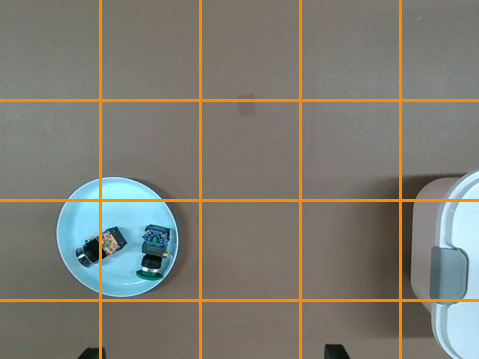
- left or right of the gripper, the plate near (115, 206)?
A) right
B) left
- B
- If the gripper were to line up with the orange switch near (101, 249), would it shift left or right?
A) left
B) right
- A
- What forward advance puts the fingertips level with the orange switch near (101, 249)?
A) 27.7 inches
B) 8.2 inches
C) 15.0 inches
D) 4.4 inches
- C
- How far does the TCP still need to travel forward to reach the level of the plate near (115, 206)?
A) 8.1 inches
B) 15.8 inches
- B
